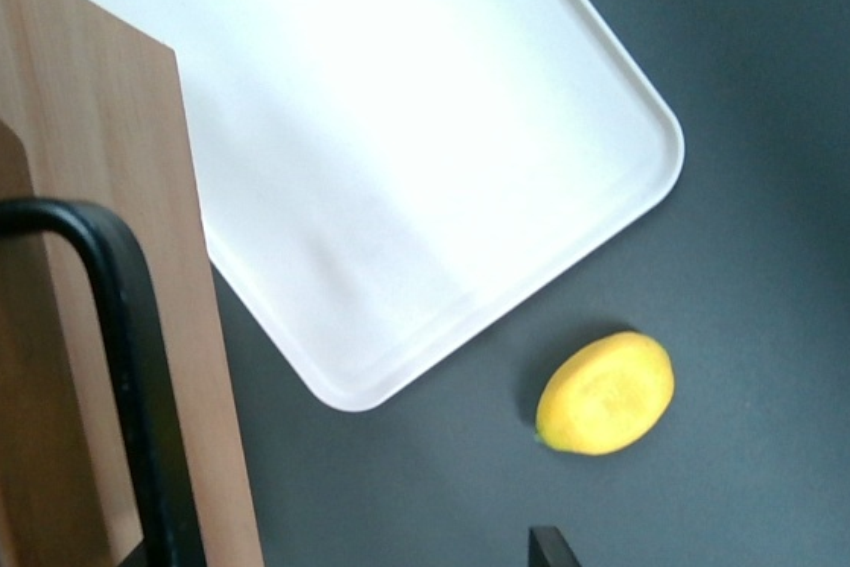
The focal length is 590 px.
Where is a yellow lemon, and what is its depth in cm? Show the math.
Pixel: (605, 395)
Edge pixels: (553, 448), (659, 343)
Apparent size = √((659 − 553)² + (448 − 343)²) = 149 px
Actual size ≈ 8.5 cm
Distance = focal length × actual size / apparent size = 590 × 8.5 / 149 = 33.7 cm
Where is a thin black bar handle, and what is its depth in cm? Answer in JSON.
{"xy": [143, 411], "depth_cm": 11.7}
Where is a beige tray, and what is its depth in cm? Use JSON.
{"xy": [396, 154], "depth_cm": 35.9}
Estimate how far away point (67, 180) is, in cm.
14.8
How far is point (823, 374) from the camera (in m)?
0.34
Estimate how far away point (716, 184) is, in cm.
33.1
